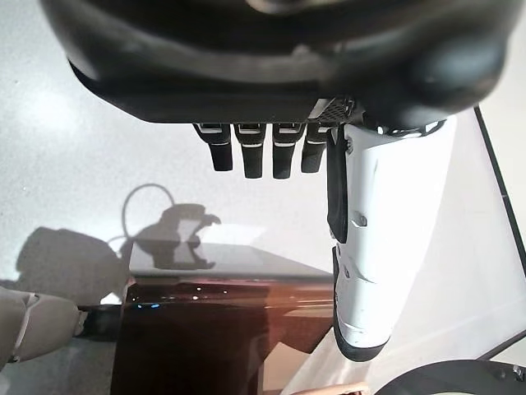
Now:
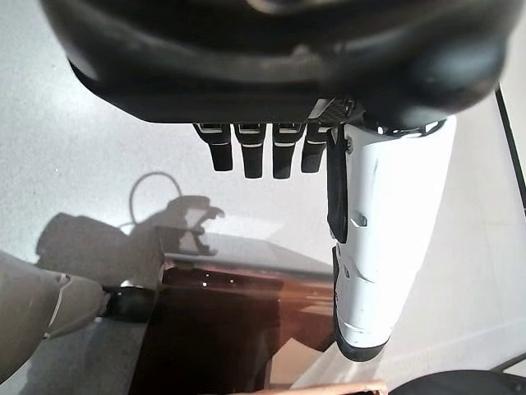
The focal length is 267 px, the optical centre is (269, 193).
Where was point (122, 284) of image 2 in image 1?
[101, 302]
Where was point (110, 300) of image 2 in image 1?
[87, 319]
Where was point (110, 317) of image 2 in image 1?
[88, 337]
